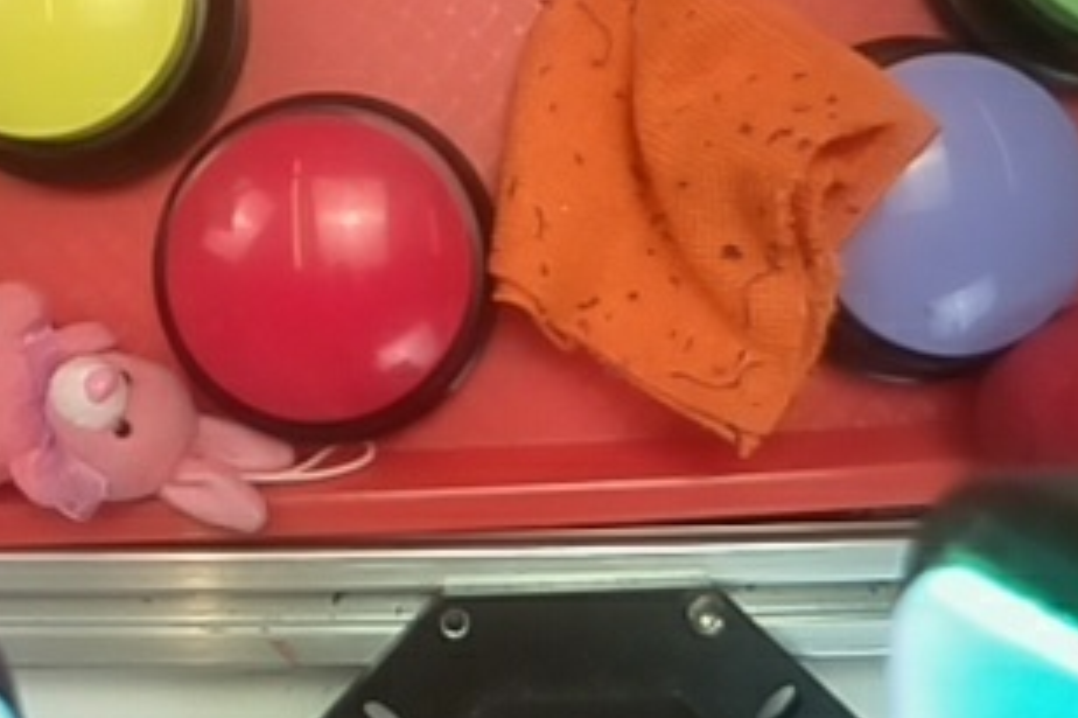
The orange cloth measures 8.8 cm across.
